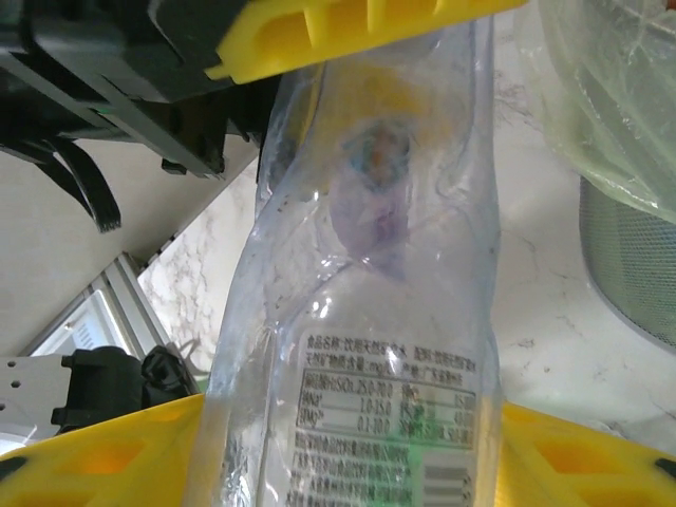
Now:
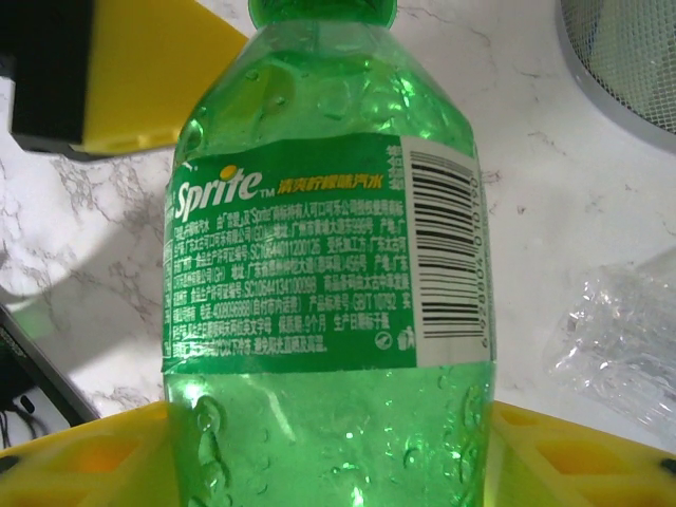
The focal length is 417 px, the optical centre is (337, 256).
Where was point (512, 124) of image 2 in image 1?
[546, 308]
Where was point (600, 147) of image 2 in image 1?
[607, 334]
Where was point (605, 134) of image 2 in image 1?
[611, 325]
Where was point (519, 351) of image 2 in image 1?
hidden
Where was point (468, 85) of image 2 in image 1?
[517, 276]
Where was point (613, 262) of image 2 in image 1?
[610, 418]
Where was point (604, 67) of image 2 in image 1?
[603, 285]
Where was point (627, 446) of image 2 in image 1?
on the gripper
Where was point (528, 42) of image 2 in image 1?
[561, 253]
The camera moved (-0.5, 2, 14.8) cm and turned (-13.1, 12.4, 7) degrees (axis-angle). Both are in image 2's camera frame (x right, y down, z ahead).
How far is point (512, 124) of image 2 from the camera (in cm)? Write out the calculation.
In image 1: (546, 308)
Lens distortion: small
Without the rotation = (546, 308) rotated by (13.1, -12.4, -7) degrees = (442, 193)
Shift in x = 442 - 512 = -70 px
Pixels from centre = 442 - 337 = 105 px
Depth = (focal length * move right - pixels from centre * move ahead) / shift = (417 * (-0.5) - 105 * 14.8) / (-70) = (-208.5 - 1554) / (-70) = -1762.5 / (-70) = 25.2 cm
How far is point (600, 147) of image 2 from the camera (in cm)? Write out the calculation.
In image 1: (607, 334)
Lens distortion: small
Without the rotation = (607, 334) rotated by (13.1, -12.4, -7) degrees = (493, 210)
Shift in x = 493 - 600 = -107 px
Pixels from centre = 493 - 337 = 156 px
Depth = (focal length * move right - pixels from centre * move ahead) / shift = (417 * (-0.5) - 156 * 14.8) / (-107) = (-208.5 - 2308.8) / (-107) = -2517.3 / (-107) = 23.5 cm
